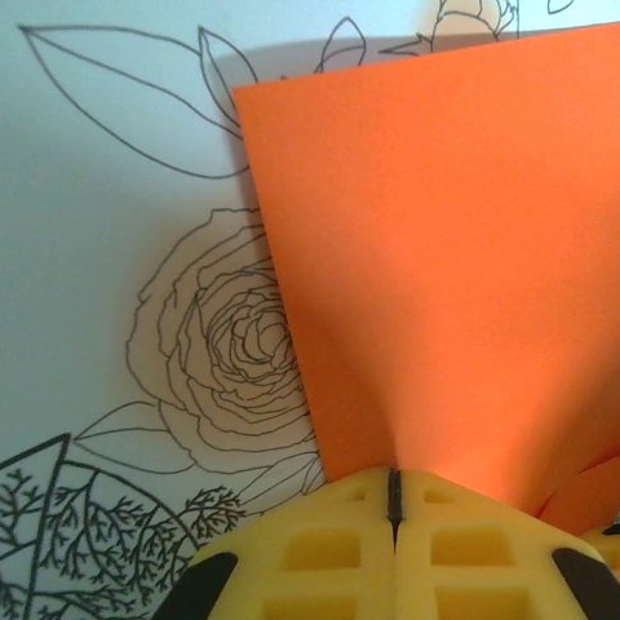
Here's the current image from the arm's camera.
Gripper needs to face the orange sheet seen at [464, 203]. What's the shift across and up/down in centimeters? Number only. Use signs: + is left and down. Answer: -1.1, -5.1
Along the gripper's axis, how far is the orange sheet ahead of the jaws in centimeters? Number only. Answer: 1.4
